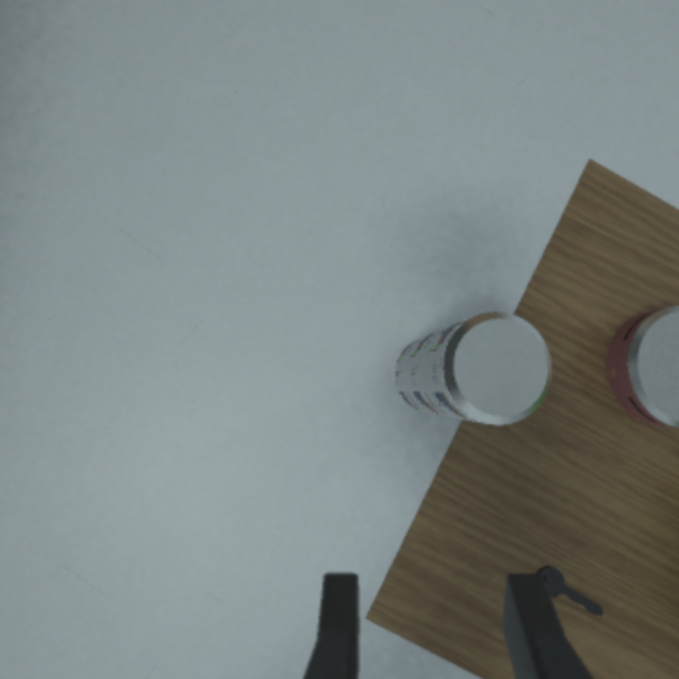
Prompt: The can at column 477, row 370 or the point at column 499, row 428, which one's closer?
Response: the can at column 477, row 370

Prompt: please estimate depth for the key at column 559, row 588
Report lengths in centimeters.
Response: 36.0 cm

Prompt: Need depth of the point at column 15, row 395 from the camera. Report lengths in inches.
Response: 13.8 in

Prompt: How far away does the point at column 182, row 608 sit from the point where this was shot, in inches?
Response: 13.6 in

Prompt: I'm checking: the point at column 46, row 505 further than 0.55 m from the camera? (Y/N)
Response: N

